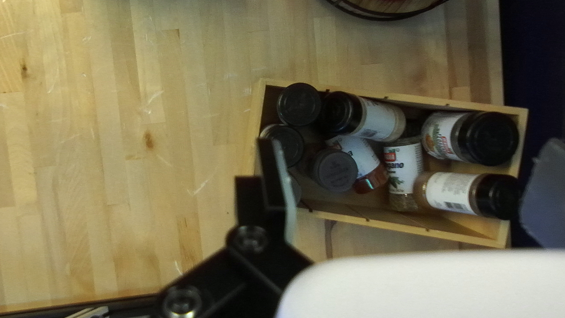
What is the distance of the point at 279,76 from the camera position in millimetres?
578

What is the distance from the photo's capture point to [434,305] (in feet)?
0.276

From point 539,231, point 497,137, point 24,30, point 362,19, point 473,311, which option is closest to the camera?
point 473,311

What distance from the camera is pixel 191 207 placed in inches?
22.58

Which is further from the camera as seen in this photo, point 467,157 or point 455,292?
point 467,157

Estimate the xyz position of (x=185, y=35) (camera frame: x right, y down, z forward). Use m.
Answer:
(-0.121, -0.154, 0.551)

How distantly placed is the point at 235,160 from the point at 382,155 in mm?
183

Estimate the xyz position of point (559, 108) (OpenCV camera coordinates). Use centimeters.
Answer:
(41.8, -7.9, 75.5)

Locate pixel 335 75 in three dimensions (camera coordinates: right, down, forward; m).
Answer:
(0.066, -0.107, 0.591)

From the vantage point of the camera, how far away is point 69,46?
0.526m

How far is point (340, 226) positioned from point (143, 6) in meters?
0.374

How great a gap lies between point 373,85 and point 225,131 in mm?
199

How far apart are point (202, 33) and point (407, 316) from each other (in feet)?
1.710

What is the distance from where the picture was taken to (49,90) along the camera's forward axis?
527 millimetres

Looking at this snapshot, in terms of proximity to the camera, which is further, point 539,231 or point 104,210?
point 104,210

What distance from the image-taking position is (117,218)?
1.829ft

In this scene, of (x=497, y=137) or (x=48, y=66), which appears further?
(x=48, y=66)

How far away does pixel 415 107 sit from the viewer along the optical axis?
0.548m

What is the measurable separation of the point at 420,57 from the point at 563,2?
0.947ft

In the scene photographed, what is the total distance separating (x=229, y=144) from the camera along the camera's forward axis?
57.5 cm

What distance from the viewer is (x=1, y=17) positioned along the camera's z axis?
0.508m

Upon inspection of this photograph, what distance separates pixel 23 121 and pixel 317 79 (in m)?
0.372

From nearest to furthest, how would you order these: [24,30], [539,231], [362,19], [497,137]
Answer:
[539,231] < [497,137] < [24,30] < [362,19]
